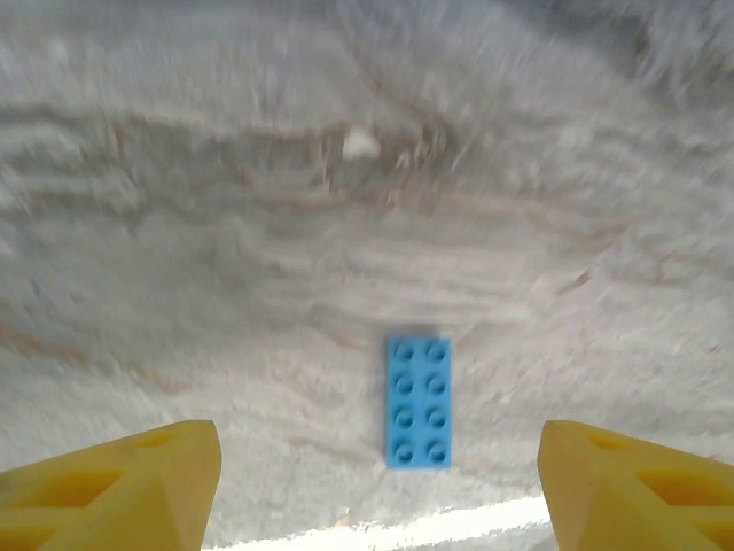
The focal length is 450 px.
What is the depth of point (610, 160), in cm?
27.3
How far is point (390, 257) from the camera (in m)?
0.25
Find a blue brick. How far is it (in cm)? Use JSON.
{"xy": [419, 361], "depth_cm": 22.6}
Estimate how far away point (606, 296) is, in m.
0.26
